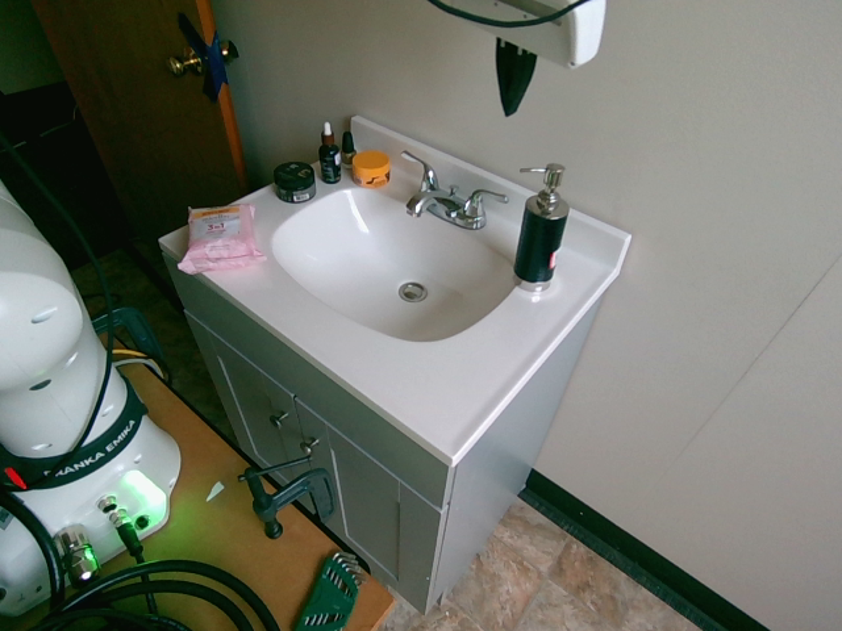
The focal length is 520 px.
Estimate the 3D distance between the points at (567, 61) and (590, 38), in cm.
2.9
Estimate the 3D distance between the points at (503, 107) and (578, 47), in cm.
15.1
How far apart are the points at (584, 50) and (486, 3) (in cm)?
14.0
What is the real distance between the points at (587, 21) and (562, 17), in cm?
3.0
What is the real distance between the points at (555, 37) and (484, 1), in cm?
10.8
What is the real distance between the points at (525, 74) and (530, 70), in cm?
0.9
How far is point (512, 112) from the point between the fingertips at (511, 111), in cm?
1.1
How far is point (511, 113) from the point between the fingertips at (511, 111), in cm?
1.2
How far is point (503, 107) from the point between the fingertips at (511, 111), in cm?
1.5
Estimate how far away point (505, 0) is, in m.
0.57
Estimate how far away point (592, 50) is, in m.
0.54
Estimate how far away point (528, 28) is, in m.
0.56
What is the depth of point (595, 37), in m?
0.53
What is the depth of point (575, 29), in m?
0.51
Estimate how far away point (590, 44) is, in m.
0.53
